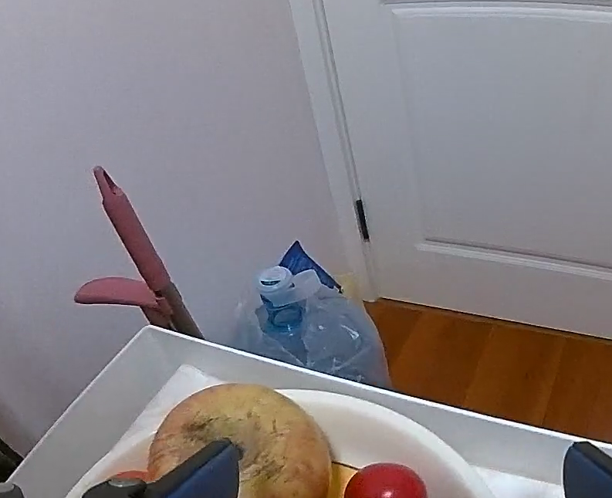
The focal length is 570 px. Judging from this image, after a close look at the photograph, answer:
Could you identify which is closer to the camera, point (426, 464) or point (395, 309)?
point (426, 464)

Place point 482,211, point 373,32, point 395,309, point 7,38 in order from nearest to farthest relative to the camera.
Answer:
point 7,38, point 373,32, point 482,211, point 395,309

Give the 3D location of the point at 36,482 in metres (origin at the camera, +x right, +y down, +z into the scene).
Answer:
(-0.138, 0.109, 0.246)

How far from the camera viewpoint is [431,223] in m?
1.287

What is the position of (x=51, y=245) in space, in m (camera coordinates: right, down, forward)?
(-0.365, -0.012, 0.766)

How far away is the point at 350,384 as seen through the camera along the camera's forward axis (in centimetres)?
24.2

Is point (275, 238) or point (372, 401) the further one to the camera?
point (275, 238)

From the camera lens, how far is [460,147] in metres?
1.129

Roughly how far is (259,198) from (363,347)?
1.428 feet

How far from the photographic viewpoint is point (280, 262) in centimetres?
124.7

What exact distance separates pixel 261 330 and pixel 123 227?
1.677 feet

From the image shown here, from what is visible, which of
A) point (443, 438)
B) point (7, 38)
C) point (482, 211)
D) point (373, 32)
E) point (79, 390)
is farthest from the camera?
point (482, 211)

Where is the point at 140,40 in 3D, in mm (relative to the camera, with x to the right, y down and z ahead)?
(-268, -329, 840)

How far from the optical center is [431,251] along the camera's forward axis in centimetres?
133.1

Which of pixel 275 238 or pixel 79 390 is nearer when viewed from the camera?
pixel 79 390

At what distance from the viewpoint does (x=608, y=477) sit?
9.7 cm

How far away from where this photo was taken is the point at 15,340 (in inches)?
28.57

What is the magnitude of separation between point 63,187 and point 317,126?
25.65 inches

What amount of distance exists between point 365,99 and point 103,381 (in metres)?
1.001

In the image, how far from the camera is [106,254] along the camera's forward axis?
2.799 feet

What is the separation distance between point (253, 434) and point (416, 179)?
1.090 meters

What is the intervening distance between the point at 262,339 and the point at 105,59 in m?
0.504

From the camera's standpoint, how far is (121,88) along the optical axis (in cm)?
83.1
